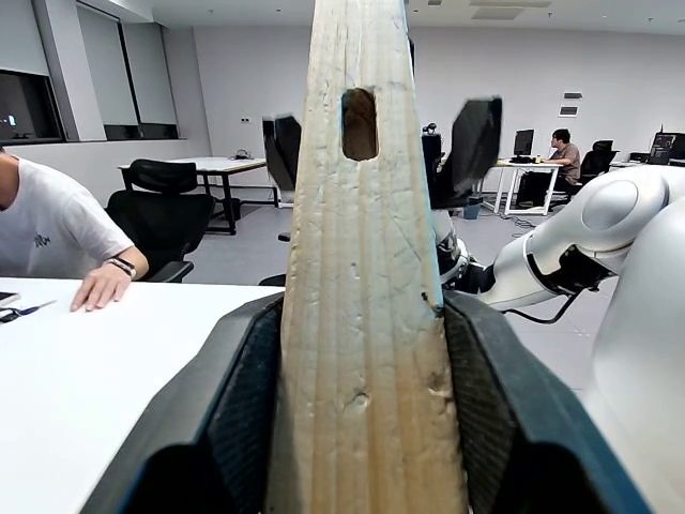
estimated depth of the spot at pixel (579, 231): 317 millimeters
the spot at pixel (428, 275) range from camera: 79 millimeters
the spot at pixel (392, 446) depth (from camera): 68 millimeters
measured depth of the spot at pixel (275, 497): 65 millimeters
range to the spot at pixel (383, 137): 95 millimeters
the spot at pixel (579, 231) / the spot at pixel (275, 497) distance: 358 millimeters
